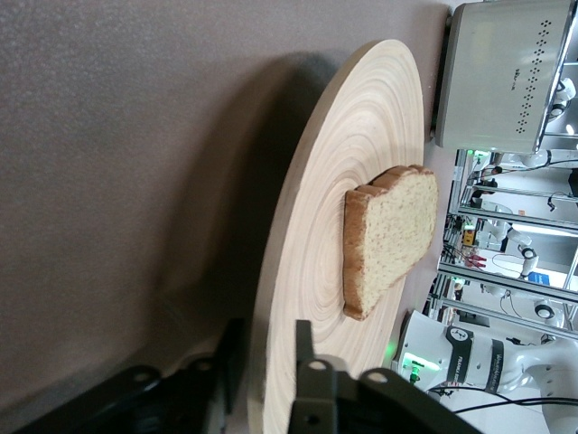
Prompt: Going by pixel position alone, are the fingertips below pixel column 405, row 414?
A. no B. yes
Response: A

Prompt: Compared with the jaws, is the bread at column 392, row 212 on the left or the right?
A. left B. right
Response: B

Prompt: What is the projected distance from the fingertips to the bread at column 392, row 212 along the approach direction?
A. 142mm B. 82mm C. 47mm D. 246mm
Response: A

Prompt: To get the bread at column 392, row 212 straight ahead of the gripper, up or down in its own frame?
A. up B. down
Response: A

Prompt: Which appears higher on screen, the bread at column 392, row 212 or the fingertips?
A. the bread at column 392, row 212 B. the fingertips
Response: A

